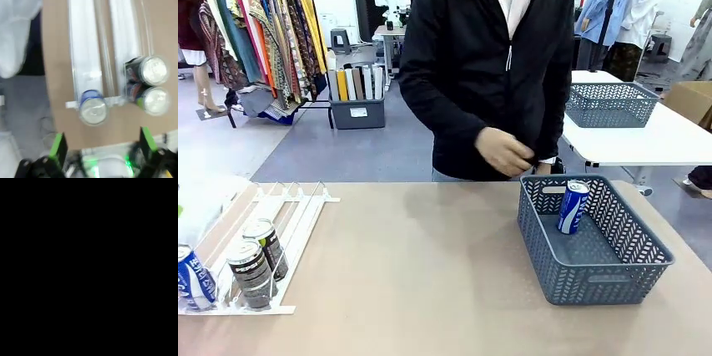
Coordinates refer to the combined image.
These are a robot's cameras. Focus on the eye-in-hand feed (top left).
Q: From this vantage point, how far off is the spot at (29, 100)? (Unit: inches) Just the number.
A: 50.5
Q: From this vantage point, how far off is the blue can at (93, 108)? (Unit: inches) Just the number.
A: 8.9
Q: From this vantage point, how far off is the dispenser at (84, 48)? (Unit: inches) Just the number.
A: 13.6
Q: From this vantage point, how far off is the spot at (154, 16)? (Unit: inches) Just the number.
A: 13.6
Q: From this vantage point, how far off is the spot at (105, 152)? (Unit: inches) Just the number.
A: 20.9
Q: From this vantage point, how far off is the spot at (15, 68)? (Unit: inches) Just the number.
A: 29.0
